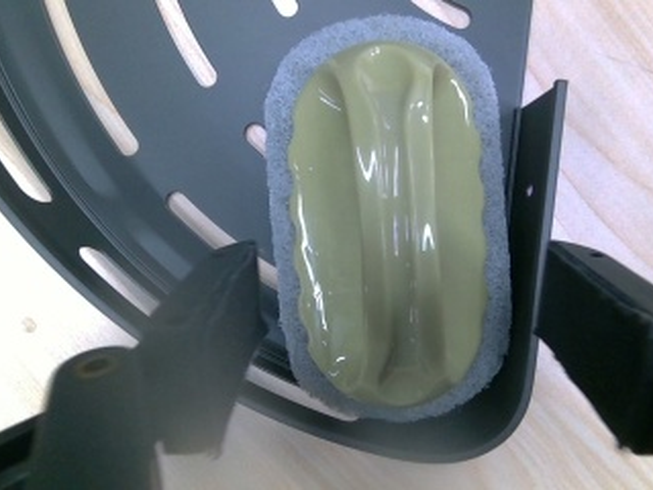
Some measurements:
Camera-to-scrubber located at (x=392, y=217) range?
It's about 4.2 inches away.
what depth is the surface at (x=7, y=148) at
It's about 7.2 inches away.
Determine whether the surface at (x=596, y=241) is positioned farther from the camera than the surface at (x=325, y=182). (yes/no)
yes
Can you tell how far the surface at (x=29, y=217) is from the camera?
Depth: 5.8 inches.
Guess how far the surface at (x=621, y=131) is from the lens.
Estimated at 6.5 inches.
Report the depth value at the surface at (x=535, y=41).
About 6.5 inches from the camera.
